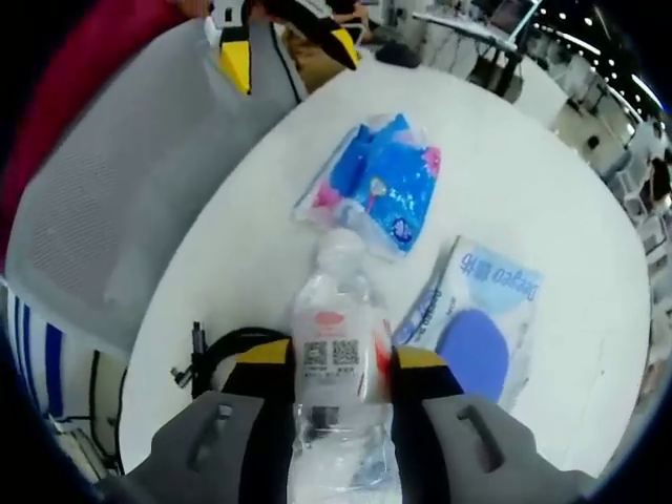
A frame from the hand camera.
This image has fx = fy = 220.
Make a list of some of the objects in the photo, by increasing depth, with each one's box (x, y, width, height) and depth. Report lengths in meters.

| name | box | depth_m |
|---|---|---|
| black cable | [191, 327, 99, 72] | 0.145 |
| white blue tissue pack | [394, 236, 149, 174] | 0.154 |
| blue wipes package | [295, 114, 146, 144] | 0.174 |

